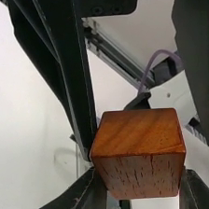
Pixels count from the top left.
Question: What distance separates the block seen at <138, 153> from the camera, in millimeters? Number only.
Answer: 121

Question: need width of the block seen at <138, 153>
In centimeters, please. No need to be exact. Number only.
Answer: 3

